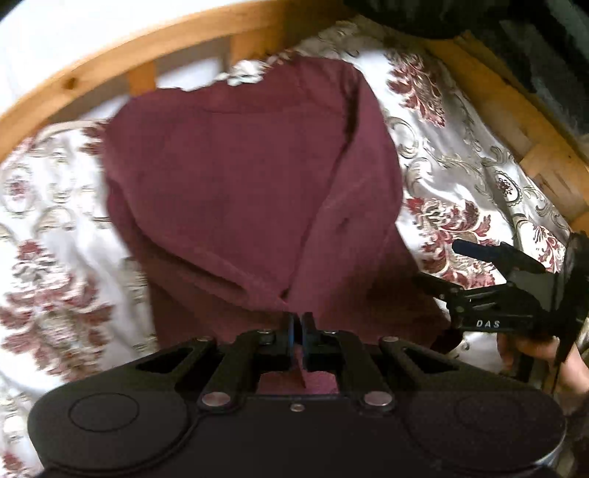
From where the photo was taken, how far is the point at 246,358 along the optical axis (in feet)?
0.270

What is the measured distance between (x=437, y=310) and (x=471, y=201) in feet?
0.633

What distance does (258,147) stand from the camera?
35.3 centimetres

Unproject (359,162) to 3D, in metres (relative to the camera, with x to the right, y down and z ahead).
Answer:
(0.090, -0.131, 0.376)

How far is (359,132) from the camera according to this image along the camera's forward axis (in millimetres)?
372

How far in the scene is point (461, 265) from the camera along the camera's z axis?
37.6 cm

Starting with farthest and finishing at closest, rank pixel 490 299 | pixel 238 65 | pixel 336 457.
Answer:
pixel 238 65 > pixel 490 299 > pixel 336 457

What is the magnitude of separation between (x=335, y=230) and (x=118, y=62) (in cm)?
40.1

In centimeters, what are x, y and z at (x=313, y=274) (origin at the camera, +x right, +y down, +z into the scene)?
(1.9, 2.5, 33.1)

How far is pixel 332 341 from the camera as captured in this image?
4.02 inches

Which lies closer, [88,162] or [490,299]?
[490,299]

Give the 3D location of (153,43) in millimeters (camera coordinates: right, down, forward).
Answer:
(-209, -306, 271)

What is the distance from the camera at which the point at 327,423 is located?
0.171 feet

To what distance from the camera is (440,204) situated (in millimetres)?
392

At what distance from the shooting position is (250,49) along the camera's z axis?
0.390m

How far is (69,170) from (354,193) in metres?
0.412

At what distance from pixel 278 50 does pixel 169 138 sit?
0.275 meters

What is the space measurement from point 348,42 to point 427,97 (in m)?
0.175

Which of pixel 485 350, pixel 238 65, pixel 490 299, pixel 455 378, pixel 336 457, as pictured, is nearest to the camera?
pixel 336 457

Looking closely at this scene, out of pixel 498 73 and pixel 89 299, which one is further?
pixel 498 73

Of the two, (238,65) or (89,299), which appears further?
(238,65)

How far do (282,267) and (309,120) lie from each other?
21.9 centimetres

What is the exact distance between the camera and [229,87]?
0.375m
